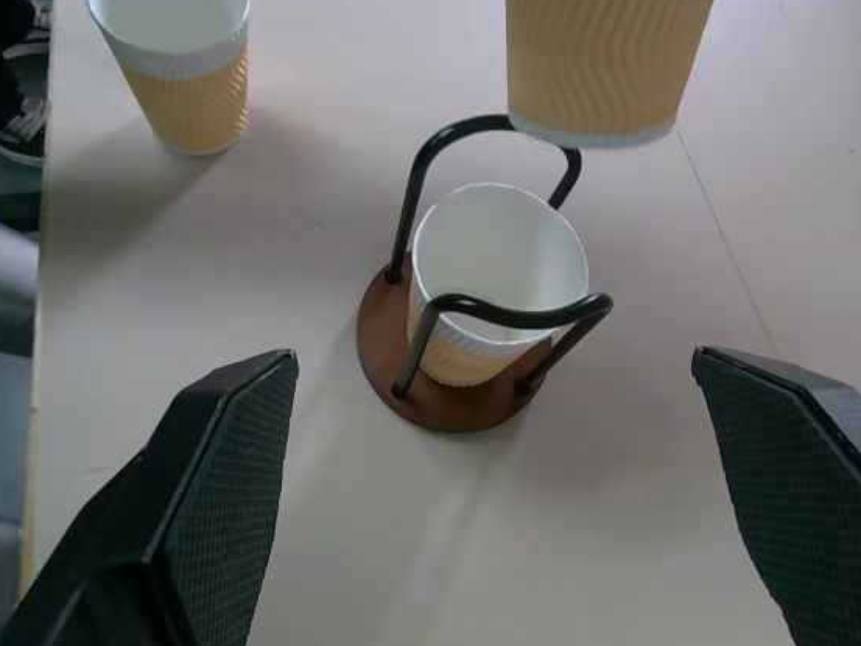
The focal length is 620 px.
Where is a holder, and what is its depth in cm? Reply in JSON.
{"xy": [436, 407], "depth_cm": 30.6}
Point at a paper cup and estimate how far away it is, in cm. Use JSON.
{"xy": [167, 5], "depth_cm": 31.3}
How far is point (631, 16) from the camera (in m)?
0.163
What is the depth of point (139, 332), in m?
0.306
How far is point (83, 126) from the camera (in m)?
0.347
